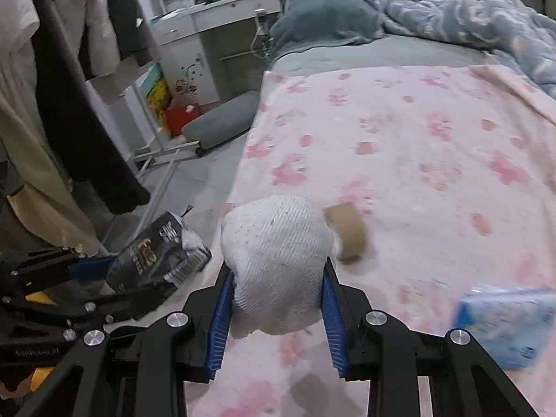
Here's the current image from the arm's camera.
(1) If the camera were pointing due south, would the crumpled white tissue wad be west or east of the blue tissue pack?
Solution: East.
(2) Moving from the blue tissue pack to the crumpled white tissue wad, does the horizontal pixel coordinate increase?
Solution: No.
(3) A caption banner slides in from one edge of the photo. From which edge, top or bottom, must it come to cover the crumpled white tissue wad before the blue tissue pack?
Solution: Top.
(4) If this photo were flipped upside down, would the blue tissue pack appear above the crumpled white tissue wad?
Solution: Yes.
